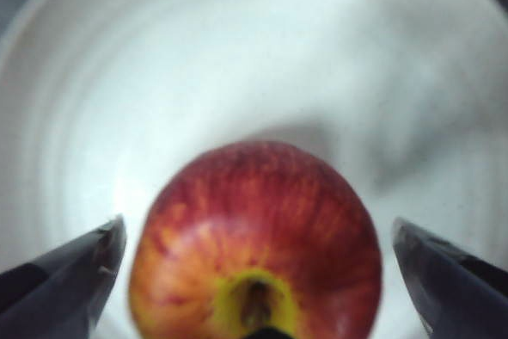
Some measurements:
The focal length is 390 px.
Input: Needed: the hand-frame displacement taking the fingertips to the pale cream yellow plate seen at [109, 78].
Output: Left by 0.06 metres, up by 0.05 metres, forward by 0.03 metres
Input: How far the fingers are from the red apple seen at [257, 249]?
Output: 0.05 metres
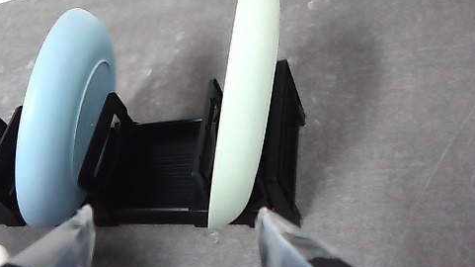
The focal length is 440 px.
Input: How far the fingers are from the rack seen at [150, 161]?
Output: 0.34 metres
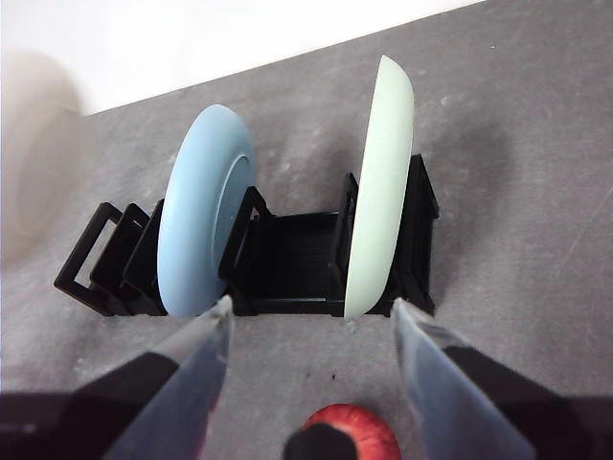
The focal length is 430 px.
Input: How far the fingers are from the rack seen at [288, 253]?
Output: 0.34 metres
